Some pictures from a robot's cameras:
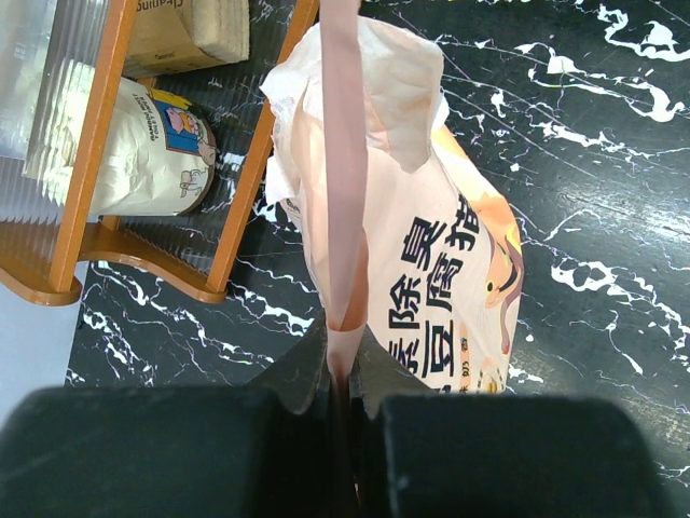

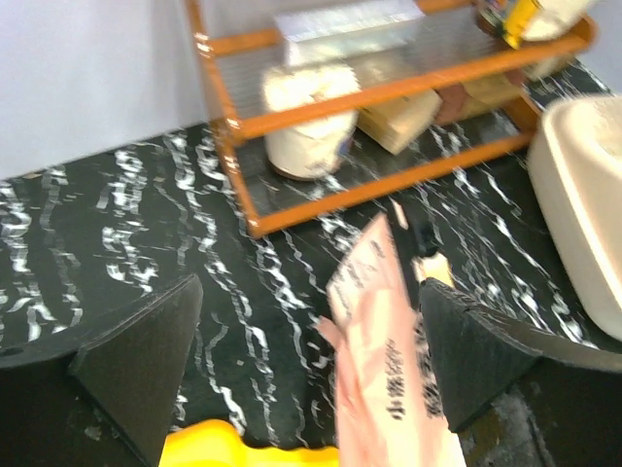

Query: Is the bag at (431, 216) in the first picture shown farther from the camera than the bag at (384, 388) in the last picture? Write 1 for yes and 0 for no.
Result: 0
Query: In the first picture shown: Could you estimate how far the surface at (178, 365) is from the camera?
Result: about 489mm
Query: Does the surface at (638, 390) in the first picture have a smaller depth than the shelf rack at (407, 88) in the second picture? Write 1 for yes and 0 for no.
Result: 1
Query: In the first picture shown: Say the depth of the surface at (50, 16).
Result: about 304mm
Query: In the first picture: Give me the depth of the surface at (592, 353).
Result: about 320mm
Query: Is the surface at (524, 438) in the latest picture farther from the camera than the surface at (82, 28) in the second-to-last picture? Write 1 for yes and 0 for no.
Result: 0
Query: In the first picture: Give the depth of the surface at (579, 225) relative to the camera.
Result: about 317mm
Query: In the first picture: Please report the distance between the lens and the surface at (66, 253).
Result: about 311mm
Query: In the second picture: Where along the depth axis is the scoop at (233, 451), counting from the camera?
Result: about 349mm
